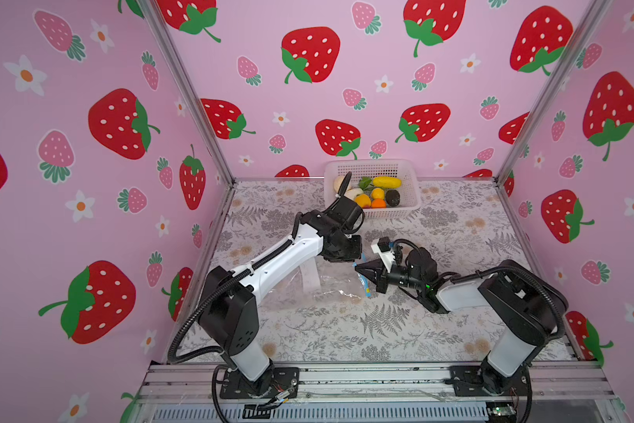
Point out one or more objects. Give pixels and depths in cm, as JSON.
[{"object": "white plastic basket", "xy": [405, 169], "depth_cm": 115.0}, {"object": "clear zip top bag", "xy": [330, 284], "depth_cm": 93.8}, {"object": "yellow toy lemon", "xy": [377, 193], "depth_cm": 113.0}, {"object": "yellow toy banana", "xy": [383, 182], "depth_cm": 116.8}, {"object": "aluminium front rail frame", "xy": [574, 391], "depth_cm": 74.2}, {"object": "white toy radish", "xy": [352, 193], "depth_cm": 112.6}]
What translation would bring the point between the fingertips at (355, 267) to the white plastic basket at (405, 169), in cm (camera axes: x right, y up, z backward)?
21.0, 32.8, -31.5
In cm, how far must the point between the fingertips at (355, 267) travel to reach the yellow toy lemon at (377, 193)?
38.5
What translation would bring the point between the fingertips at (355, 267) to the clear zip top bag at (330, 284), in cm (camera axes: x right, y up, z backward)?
-8.1, -7.7, -10.3
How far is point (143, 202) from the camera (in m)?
0.762
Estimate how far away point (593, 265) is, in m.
0.793
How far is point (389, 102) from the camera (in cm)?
100.6
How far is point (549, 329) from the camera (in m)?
0.469
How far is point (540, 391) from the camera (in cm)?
74.1
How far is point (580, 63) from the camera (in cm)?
85.2
